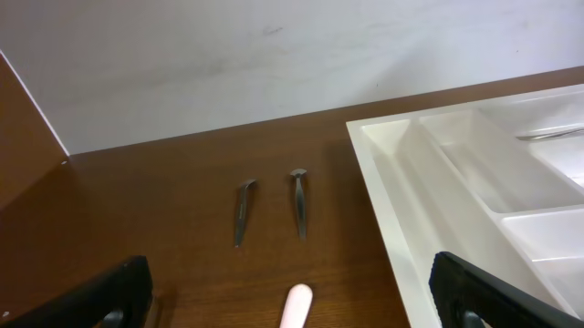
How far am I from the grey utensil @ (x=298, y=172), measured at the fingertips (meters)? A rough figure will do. 0.34 meters
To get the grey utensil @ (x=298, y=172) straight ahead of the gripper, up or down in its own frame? down
